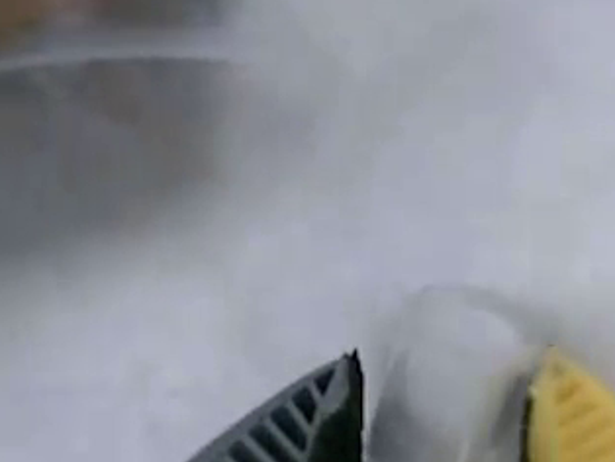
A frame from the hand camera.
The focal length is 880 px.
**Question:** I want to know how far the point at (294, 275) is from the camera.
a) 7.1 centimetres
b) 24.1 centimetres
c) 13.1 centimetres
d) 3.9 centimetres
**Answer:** c)

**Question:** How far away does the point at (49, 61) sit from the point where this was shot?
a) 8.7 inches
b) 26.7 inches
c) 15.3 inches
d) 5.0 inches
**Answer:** d)

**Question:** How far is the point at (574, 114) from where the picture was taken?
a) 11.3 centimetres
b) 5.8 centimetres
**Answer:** a)

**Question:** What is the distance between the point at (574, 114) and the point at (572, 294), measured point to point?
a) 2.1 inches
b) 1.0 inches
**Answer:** b)

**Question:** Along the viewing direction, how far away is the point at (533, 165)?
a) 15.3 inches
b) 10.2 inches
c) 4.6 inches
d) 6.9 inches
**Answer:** c)

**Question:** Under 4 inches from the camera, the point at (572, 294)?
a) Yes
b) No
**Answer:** b)

